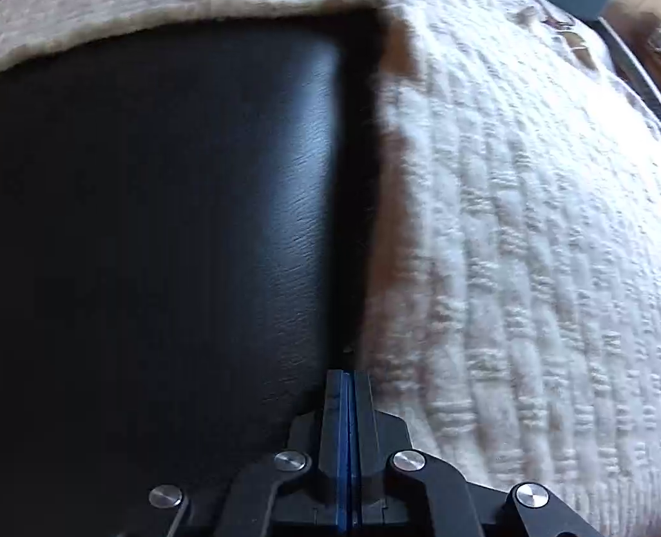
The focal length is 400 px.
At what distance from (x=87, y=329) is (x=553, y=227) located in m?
0.230

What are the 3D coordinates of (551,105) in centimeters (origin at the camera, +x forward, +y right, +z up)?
(27.4, 18.3, 13.7)

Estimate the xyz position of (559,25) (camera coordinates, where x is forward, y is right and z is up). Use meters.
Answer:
(0.654, 0.508, 0.551)

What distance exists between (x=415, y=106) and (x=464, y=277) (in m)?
0.098

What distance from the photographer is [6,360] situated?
10.7 cm

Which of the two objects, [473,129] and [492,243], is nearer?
[492,243]

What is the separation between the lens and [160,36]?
19.3cm

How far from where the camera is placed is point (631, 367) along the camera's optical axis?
0.574 feet

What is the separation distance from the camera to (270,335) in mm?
138

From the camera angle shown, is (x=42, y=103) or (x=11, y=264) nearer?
(x=11, y=264)

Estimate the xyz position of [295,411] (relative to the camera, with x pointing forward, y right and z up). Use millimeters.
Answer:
(128, -12, -48)

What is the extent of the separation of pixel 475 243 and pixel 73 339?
0.167m

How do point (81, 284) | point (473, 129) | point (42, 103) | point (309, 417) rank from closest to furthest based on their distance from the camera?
1. point (309, 417)
2. point (81, 284)
3. point (42, 103)
4. point (473, 129)

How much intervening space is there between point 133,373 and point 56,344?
33 mm

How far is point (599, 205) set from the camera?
23.3 cm

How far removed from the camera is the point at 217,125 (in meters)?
0.172

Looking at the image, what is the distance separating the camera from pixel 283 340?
0.454 ft

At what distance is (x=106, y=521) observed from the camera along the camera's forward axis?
9.6cm

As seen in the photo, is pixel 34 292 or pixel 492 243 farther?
pixel 492 243

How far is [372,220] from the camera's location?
0.540 feet

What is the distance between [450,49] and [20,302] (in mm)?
291

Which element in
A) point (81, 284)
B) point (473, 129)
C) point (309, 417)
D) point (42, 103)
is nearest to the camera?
point (309, 417)

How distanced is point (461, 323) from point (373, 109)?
11.8 cm
